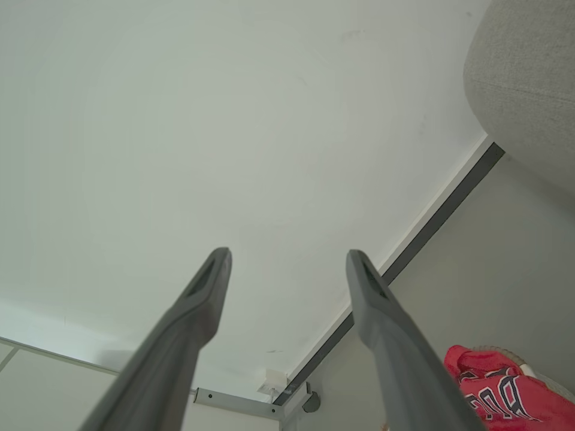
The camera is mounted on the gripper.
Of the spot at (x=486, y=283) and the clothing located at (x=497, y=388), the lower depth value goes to the clothing located at (x=497, y=388).
